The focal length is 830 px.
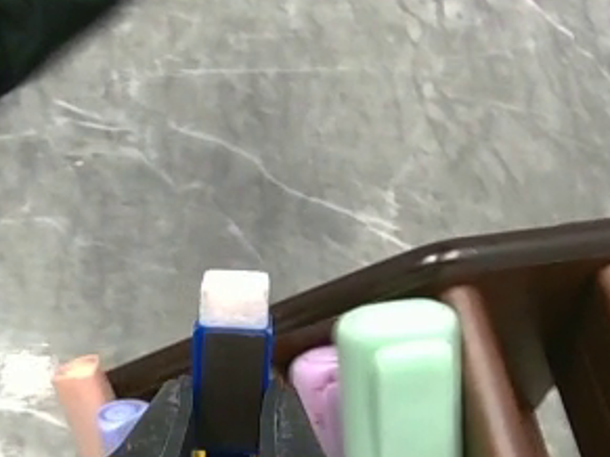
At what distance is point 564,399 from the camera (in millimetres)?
191

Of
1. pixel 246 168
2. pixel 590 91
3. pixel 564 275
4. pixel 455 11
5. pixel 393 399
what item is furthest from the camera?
pixel 455 11

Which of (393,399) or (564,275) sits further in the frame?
(564,275)

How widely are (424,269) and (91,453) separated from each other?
0.085 meters

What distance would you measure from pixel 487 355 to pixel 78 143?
0.820 ft

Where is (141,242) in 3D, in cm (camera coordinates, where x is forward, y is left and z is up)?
(33.4, 6.7, -0.6)

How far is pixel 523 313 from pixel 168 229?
0.188m

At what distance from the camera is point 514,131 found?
0.377 metres

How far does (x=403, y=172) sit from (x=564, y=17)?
13.2 cm

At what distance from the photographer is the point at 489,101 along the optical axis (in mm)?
386

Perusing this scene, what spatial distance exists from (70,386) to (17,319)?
0.142 m

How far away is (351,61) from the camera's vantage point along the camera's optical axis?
0.398 metres

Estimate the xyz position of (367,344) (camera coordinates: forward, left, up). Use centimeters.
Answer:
(15.2, -1.2, -2.2)

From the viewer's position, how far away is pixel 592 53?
0.407 meters

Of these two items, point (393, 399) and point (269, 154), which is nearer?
point (393, 399)

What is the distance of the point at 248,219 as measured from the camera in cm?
34.2

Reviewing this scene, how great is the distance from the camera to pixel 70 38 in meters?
0.399

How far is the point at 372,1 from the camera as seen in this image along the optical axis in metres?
0.423

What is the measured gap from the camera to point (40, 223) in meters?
0.337

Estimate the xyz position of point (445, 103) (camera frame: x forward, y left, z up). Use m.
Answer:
(0.385, -0.063, 0.056)

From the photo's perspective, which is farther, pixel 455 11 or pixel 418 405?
pixel 455 11

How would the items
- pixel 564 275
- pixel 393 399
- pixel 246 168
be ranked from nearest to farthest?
pixel 393 399, pixel 564 275, pixel 246 168

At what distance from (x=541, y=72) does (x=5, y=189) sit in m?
0.250
